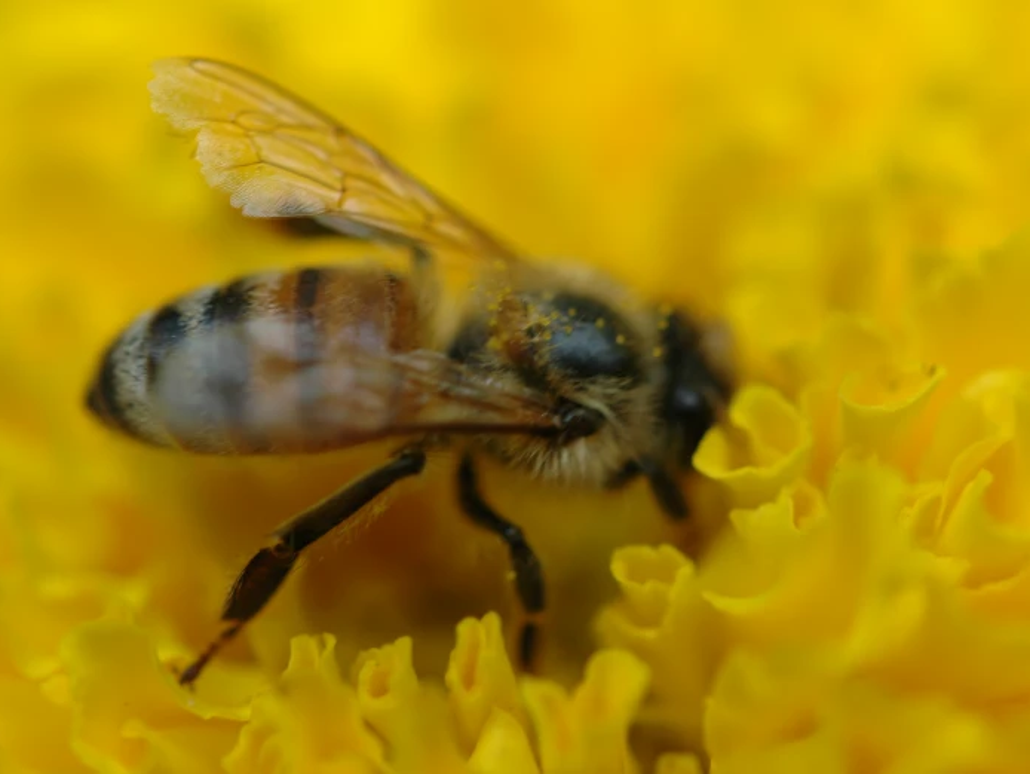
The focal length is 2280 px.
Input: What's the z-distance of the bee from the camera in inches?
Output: 1.6 inches
